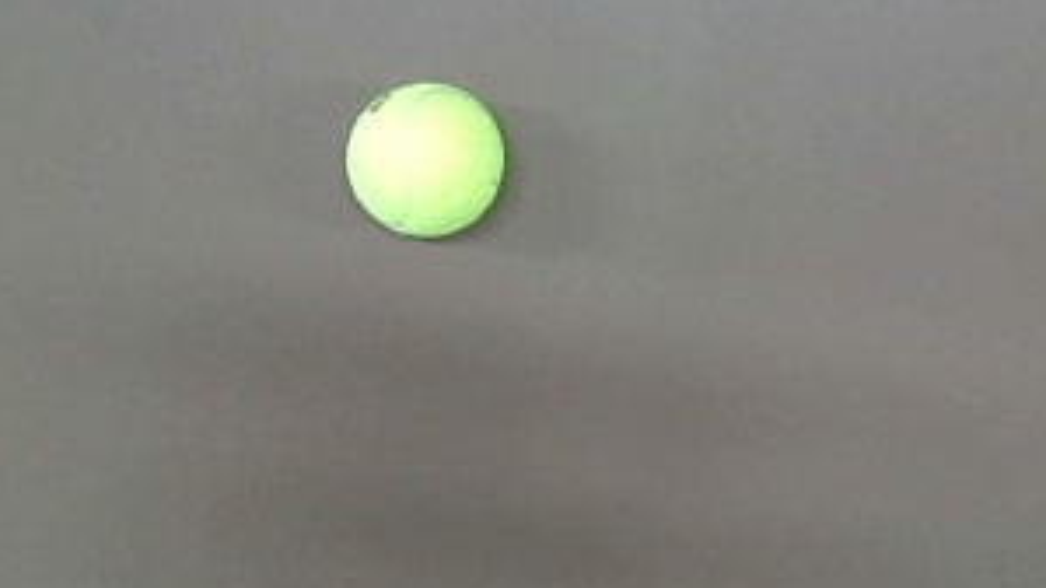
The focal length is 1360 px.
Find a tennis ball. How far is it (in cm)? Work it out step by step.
Pixel: (425, 155)
Opposite edges: (348, 161), (502, 161)
Span in the image = 502 − 348 = 154 px
Actual span ≈ 6.4 cm
Depth = focal length × actual span / span in the image = 1360 × 6.4 / 154 = 56.5 cm
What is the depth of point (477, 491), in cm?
62.7
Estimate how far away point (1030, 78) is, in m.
0.60
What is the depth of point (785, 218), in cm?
61.3
